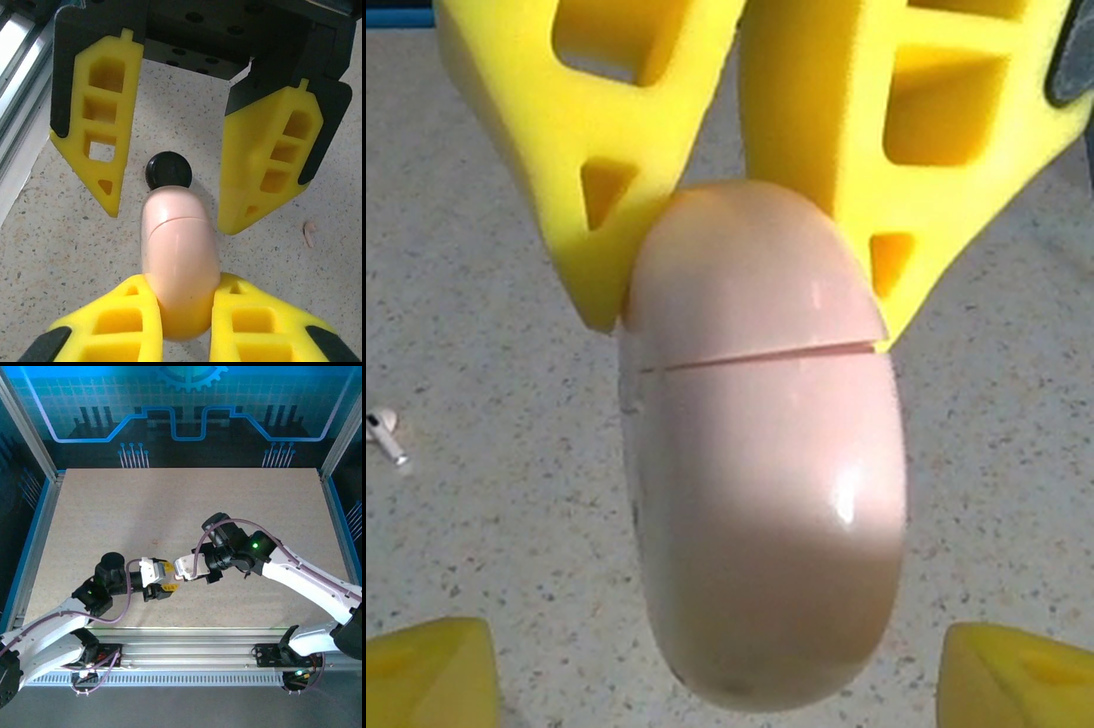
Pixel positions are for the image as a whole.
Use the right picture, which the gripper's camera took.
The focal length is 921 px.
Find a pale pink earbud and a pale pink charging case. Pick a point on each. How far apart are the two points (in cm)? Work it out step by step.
Pale pink earbud: pixel (386, 436), depth: about 37.0 cm
Pale pink charging case: pixel (762, 477), depth: about 6.5 cm
Offset across the image: about 13.6 cm
Depth offset = 37.0 - 6.5 = 30.5 cm
Distance = sqrt(offset across the image^2 + depth offset^2) = sqrt(13.6^2 + 30.5^2) = 33.4 cm
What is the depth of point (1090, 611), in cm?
28.8
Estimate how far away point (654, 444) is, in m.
0.07
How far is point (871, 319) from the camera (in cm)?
7.2
